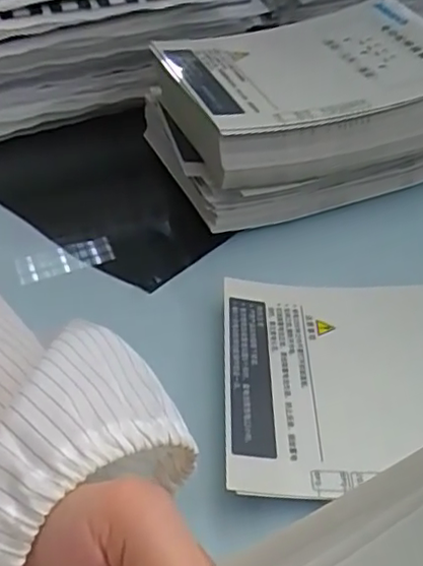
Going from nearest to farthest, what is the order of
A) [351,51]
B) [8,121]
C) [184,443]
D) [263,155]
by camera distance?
[184,443]
[263,155]
[351,51]
[8,121]

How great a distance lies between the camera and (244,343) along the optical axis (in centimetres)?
31.5

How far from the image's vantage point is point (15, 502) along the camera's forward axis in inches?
7.33

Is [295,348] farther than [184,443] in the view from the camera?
Yes

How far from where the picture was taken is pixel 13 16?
16.77 inches

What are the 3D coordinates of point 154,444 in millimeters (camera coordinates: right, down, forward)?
(-20, 56, 217)

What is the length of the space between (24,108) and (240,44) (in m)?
0.168

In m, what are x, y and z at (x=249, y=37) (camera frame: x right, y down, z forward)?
(0.027, -0.174, 0.454)

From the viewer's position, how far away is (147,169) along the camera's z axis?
21.21 inches

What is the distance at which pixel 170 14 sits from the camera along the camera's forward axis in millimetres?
462

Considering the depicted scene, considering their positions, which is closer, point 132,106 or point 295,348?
point 295,348

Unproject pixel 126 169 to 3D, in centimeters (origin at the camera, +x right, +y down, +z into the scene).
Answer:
(-7.1, -9.5, 53.6)

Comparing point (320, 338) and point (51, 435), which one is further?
point (320, 338)

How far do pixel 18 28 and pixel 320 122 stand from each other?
0.699ft

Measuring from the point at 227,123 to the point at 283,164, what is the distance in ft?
0.129

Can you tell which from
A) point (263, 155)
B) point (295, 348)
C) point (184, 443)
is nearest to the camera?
point (184, 443)

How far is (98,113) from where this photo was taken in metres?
0.503

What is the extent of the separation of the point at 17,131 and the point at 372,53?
265 mm

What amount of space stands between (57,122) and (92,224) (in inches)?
3.52

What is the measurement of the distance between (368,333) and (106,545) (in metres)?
0.202

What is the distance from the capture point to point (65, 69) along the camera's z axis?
1.535 ft

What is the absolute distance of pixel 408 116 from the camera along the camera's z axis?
0.378m

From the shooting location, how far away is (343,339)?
1.081 feet
